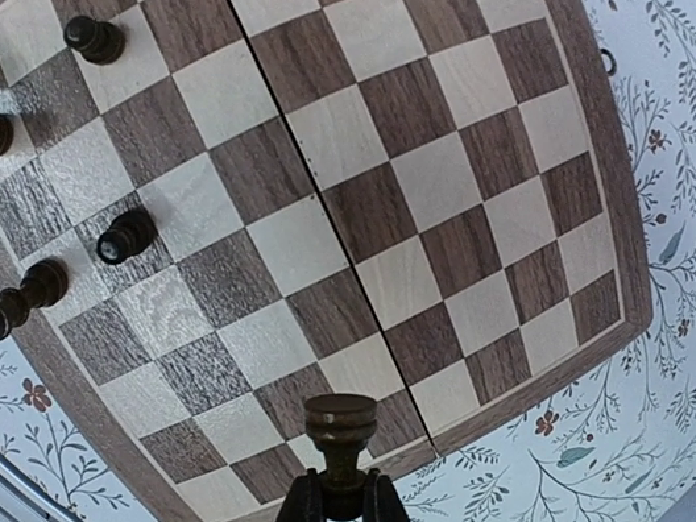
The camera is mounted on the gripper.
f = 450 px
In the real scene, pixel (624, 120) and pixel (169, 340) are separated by 24.7 cm, point to point.
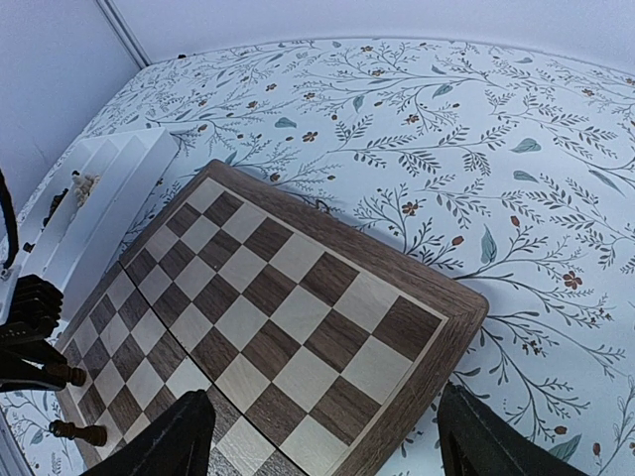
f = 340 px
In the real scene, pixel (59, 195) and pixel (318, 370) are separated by 53.0 cm, point to point.
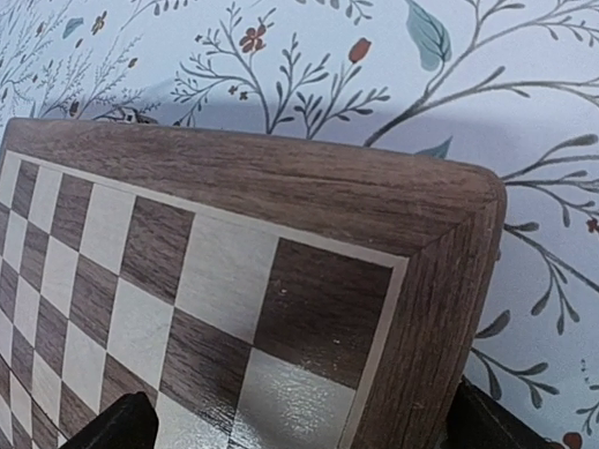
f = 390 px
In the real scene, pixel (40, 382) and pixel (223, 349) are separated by 12.6 cm, point to point.
